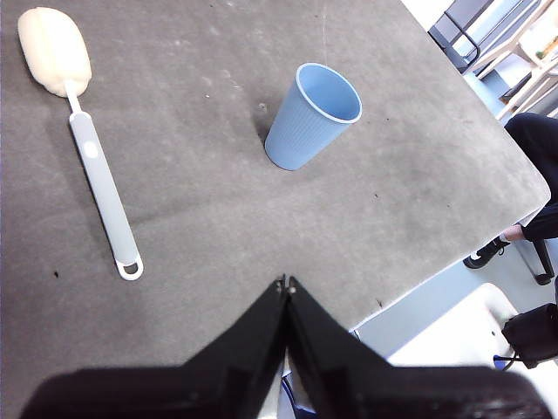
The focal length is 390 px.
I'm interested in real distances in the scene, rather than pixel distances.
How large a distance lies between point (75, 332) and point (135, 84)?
279 mm

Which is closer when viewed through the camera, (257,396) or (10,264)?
(257,396)

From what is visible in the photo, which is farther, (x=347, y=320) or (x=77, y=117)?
(x=347, y=320)

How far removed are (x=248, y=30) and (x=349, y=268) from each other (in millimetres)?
400

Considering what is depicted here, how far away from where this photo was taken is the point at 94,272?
0.323 metres

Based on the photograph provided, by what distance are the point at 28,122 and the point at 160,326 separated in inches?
8.80

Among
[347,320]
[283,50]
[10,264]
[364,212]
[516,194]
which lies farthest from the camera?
[516,194]

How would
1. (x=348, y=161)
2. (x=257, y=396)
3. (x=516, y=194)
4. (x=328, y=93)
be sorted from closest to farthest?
(x=257, y=396)
(x=328, y=93)
(x=348, y=161)
(x=516, y=194)

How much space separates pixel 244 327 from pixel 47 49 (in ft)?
1.258

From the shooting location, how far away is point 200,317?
0.346m

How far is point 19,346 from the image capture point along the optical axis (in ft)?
0.902

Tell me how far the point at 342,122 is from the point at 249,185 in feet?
0.406

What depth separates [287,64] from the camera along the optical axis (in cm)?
61.7

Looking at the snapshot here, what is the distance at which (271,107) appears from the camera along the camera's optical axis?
1.783ft

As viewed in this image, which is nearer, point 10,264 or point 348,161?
point 10,264

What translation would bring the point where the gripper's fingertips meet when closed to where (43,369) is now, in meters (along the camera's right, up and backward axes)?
(-0.168, -0.083, -0.142)

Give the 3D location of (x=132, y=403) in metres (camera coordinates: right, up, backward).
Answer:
(-0.020, -0.025, -0.052)

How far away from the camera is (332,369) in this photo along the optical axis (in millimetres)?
69

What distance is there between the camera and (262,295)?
115 mm

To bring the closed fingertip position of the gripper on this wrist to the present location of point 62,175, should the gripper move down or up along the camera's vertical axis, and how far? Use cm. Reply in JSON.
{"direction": "up", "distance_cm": 5.7}

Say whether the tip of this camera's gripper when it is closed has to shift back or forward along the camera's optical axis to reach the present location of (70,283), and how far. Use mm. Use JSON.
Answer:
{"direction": "forward", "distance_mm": 178}

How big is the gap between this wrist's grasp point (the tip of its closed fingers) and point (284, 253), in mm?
293

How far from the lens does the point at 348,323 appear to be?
0.416 metres

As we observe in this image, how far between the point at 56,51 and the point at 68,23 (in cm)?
3.9

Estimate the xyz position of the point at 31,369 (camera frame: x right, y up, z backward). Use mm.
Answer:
(-174, -109, -272)

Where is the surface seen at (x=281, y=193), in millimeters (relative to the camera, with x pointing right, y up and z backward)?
(-5, 20, -468)

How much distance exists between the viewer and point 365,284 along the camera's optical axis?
0.456m
